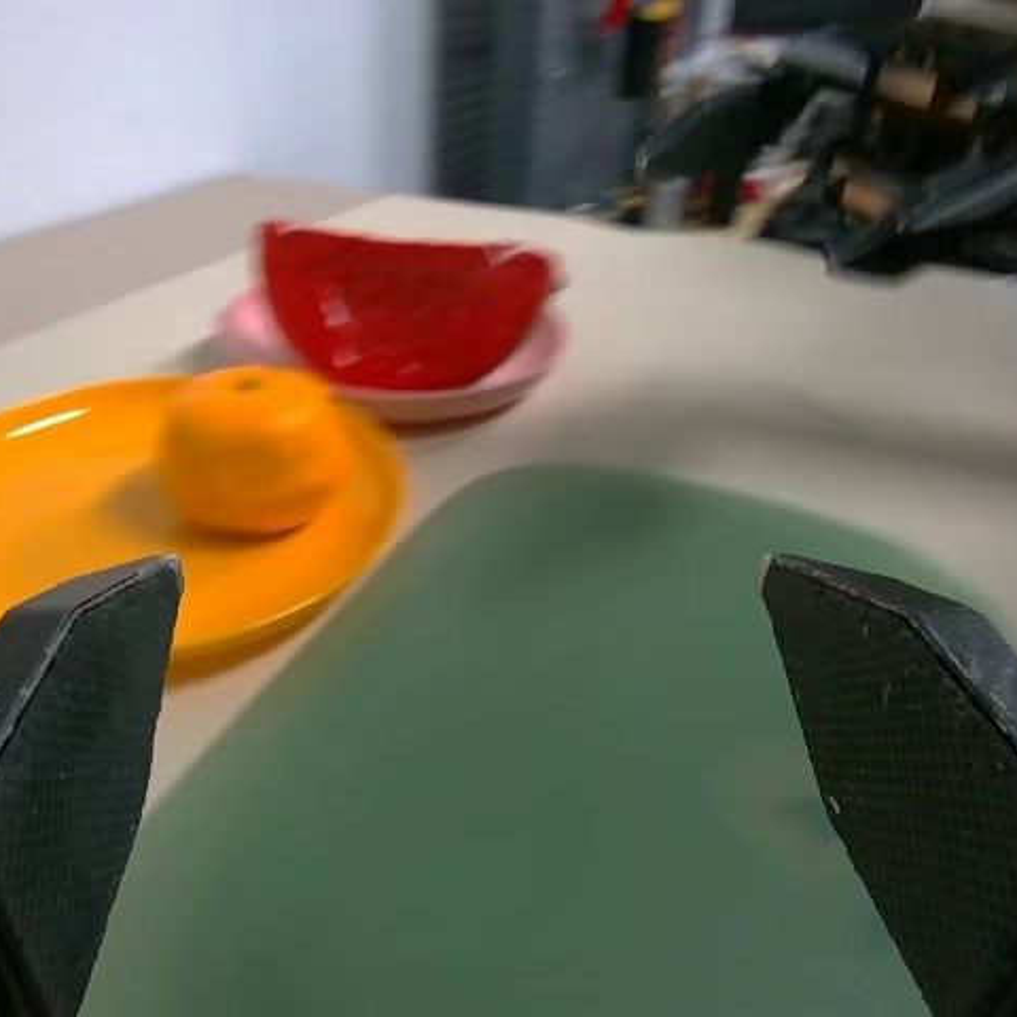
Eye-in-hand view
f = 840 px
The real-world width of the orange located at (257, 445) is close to 2.7 in.
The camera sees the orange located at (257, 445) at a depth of 11.8 in.
